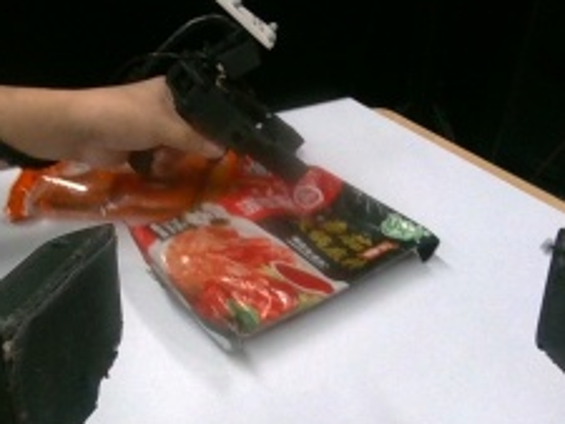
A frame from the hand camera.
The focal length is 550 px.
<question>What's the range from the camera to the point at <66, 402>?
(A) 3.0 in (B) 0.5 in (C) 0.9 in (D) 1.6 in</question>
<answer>A</answer>
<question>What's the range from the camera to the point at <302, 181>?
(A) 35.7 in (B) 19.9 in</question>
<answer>B</answer>
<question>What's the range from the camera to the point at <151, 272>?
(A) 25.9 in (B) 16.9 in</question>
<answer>B</answer>
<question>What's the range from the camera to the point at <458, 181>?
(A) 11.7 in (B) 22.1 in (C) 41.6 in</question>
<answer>B</answer>
